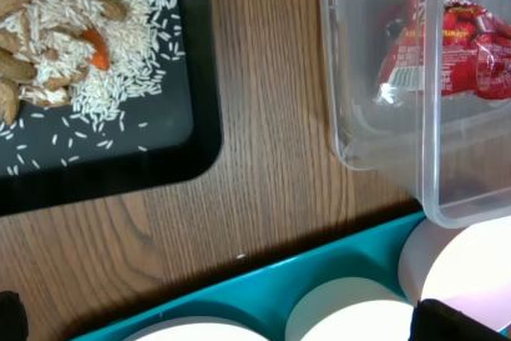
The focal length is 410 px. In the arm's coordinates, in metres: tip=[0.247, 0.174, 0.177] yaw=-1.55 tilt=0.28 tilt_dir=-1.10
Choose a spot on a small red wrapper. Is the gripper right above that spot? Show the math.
Small red wrapper: at (505, 63)
Going straight down, the gripper lands at: (146, 132)
Offset right in the picture ≈ 0.249 m
Offset up in the picture ≈ 0.046 m
Picture right, in the arm's axes = (cos(yaw), sin(yaw)) = (cos(-1.55), sin(-1.55)) = (0.021, -1.000)
Picture up, in the arm's axes = (-sin(yaw), cos(yaw)) = (1.000, 0.021)
Move = offset right * picture right + offset up * picture up = 0.249 * (0.021, -1.000) + 0.046 * (1.000, 0.021) = (0.051, -0.248) m
Target = tip + move = (0.247, 0.174) + (0.051, -0.248) = (0.298, -0.074) m
Distance to move = sqrt(0.051^2 + (-0.248)^2) = 0.253 m
Lined up (within 0.02 m)? 0.253 >= 0.02, so no
